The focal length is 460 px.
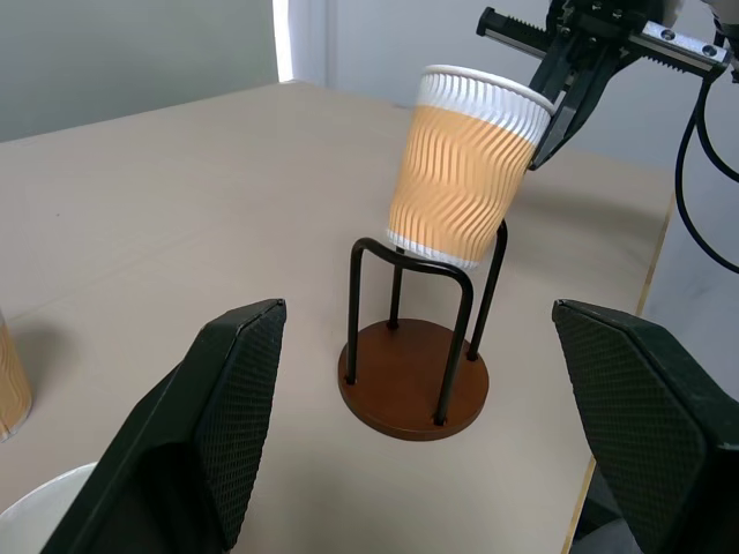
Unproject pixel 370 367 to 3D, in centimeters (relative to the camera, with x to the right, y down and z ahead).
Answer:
(0.0, 5.8, 29.8)

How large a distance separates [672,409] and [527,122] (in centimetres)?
16.9

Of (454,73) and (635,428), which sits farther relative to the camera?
(454,73)

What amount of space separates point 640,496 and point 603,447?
0.039 feet

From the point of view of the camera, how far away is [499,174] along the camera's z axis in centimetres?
21.5

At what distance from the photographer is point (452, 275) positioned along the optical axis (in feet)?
0.748

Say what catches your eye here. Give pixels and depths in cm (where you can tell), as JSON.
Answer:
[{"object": "held cup", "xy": [468, 161], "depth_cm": 21.1}, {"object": "holder", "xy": [413, 375]}]

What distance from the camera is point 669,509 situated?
64mm

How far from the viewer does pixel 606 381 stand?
0.081 meters

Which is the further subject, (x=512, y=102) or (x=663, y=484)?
(x=512, y=102)

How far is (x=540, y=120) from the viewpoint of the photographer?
0.207m

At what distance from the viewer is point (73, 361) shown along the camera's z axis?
0.305 metres

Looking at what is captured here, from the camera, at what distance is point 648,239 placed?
1.530 ft

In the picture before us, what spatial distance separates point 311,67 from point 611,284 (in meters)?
0.877

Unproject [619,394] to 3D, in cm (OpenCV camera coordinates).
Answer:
(4.2, 2.0, 7.6)

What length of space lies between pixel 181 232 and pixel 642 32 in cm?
39.1

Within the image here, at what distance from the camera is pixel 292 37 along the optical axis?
102.9 centimetres

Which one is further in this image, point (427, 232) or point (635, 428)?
point (427, 232)
